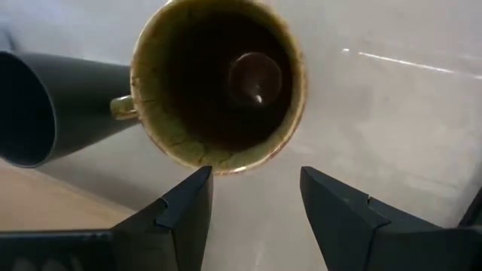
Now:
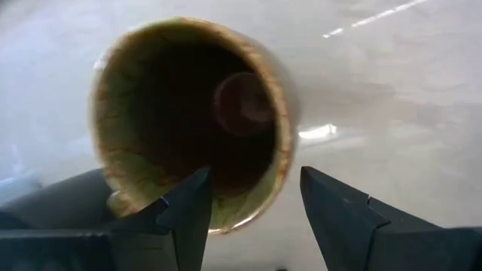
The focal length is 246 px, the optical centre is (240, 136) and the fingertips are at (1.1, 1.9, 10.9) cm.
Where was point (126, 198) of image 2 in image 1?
[137, 110]
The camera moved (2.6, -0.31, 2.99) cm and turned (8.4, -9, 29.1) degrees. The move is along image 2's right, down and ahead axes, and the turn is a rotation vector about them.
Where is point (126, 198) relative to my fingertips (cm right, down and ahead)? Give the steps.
Same point in image 1: (137, 110)
Lens distortion: small
With the camera's turn undone = (137, 110) rotated by (-8.4, 9, -29.1) degrees = (187, 187)
Shift in x = 187 - 126 = 61 px
Pixels from centre = 187 - 240 = -53 px
Depth = (focal length × move right - pixels from centre × move ahead) / shift = (246 × 2.6 - (-53) × 2.99) / 61 = (639.6 - (-158.47)) / 61 = 798.07 / 61 = 13.1 cm
Right of the camera = (x - centre x) × depth / focal length = (126 - 240) × 13.1 / 246 = -6.1 cm
Down from the camera = (y - centre y) × depth / focal length = (198 - 136) × 13.1 / 246 = 3.3 cm
From the fingertips = (right, down, depth) - fingertips = (-6.1, 3.3, 13.1) - (1.1, 1.9, 10.9) = (-7.2, 1.4, 2.2) cm
Between the fingers? no
